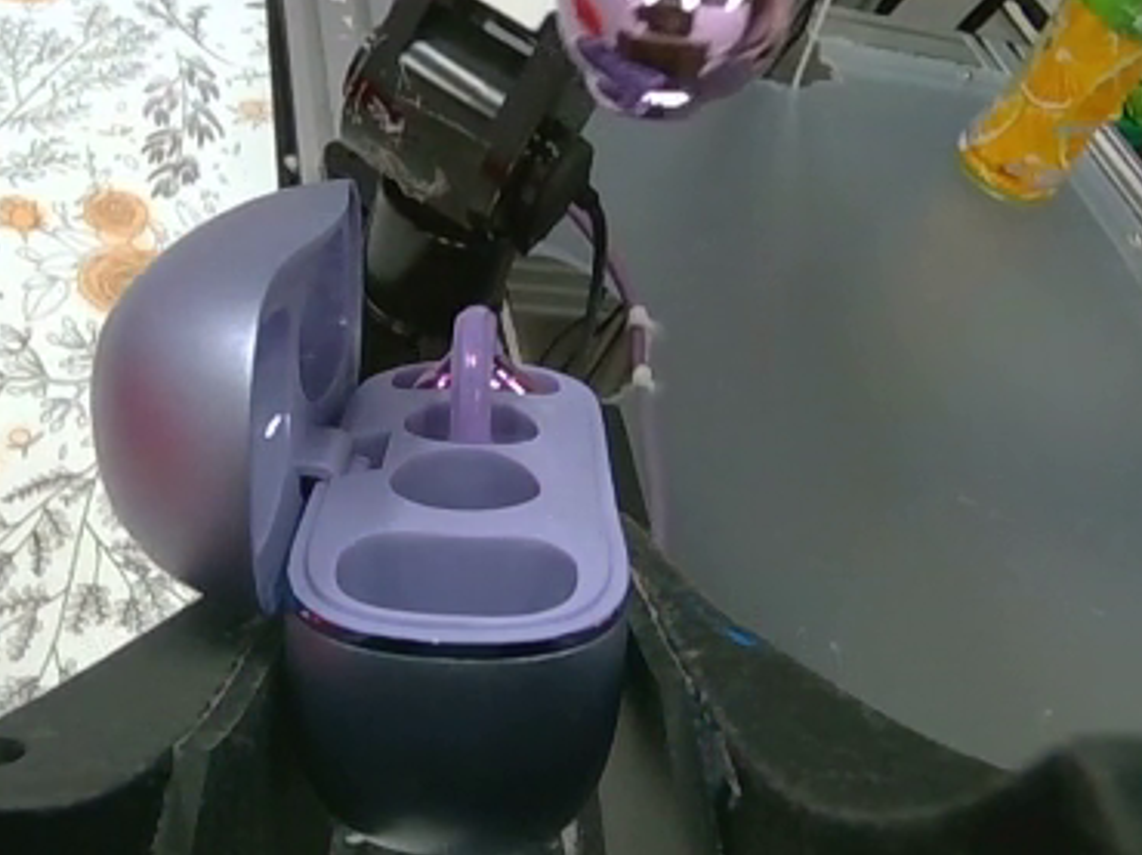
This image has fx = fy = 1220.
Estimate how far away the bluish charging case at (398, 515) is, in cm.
9.5
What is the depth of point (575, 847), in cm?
38.3
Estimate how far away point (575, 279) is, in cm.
56.1
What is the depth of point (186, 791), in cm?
6.9
